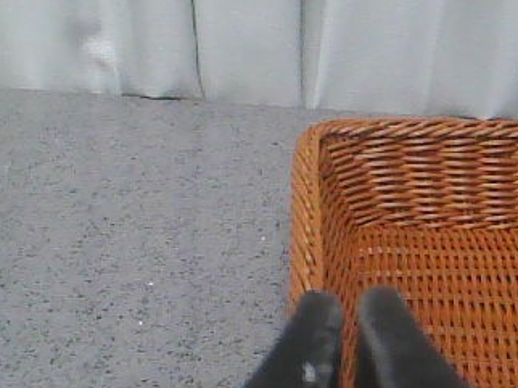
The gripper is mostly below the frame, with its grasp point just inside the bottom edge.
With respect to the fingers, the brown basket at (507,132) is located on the right.
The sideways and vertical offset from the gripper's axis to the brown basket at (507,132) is 10 cm to the right and 8 cm down.
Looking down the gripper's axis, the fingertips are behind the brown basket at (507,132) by 35 cm.
